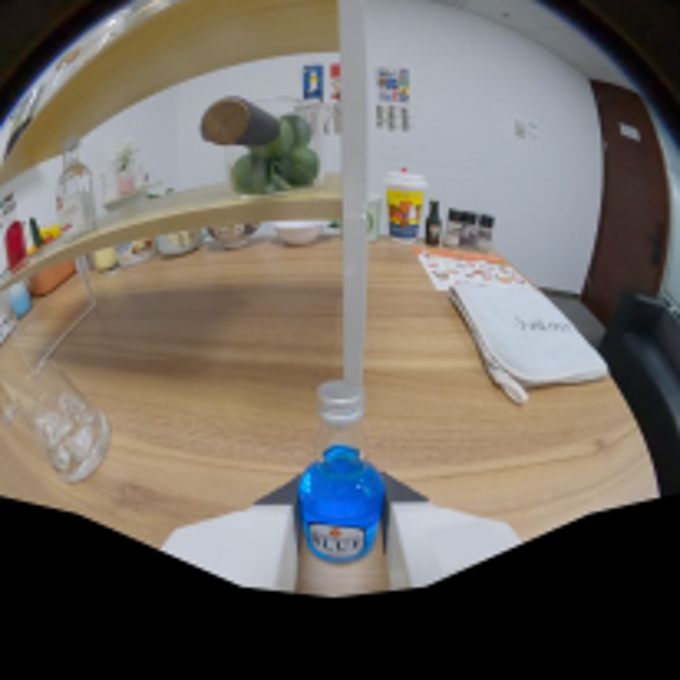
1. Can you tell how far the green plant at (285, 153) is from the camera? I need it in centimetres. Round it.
Roughly 12 cm.
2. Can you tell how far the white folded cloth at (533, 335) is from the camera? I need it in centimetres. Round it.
Roughly 28 cm.
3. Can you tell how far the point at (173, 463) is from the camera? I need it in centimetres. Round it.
Roughly 18 cm.
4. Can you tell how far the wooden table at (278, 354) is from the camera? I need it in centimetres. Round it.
Roughly 28 cm.
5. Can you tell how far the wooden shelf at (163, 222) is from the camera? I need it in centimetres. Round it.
Roughly 13 cm.
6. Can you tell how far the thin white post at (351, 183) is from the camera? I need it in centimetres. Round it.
Roughly 11 cm.
